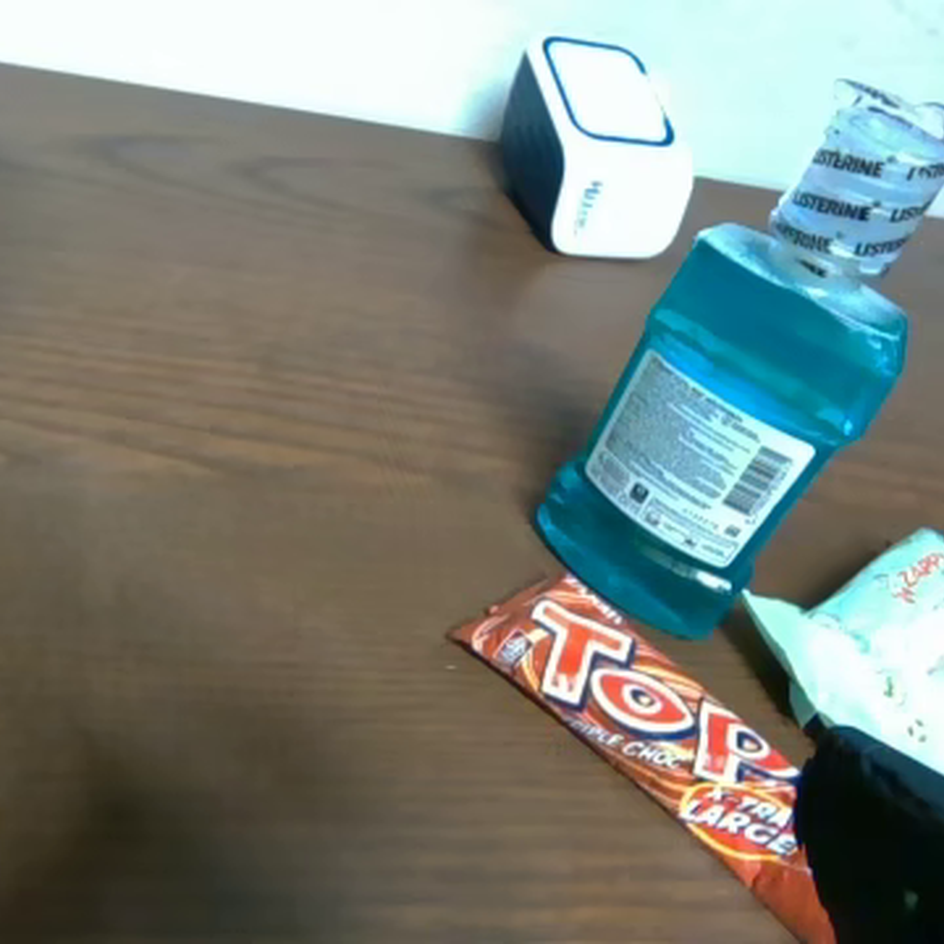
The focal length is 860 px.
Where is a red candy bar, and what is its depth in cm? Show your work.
Position in the image: (562, 643)
Opposite edges: (641, 787), (715, 702)
Size in pixels = √((715 − 641)² + (787 − 702)²) = 113 px
Real size ≈ 3.5 cm
Distance = focal length × real size / size in pixels = 860 × 3.5 / 113 = 26.6 cm
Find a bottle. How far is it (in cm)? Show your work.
Position in the image: (764, 365)
Opposite edges: (670, 286), (875, 415)
Size in pixels = √((875 − 670)² + (415 − 286)²) = 242 px
Real size ≈ 6.7 cm
Distance = focal length × real size / size in pixels = 860 × 6.7 / 242 = 23.8 cm
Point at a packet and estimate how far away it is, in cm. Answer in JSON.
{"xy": [916, 659], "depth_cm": 28.9}
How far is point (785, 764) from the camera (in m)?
0.250
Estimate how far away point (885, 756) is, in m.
0.082
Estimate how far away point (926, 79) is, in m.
0.619
